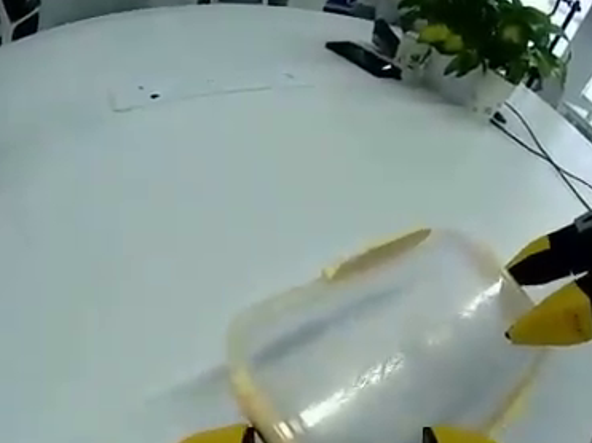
Pixel (575, 354) appears at a camera distance of 244 mm.
The range from the camera to pixel (281, 96) is 431 mm.
The depth of pixel (131, 244) is 224 mm.
In the comparison between pixel (291, 260) and pixel (584, 150), the closer to the camera is pixel (291, 260).
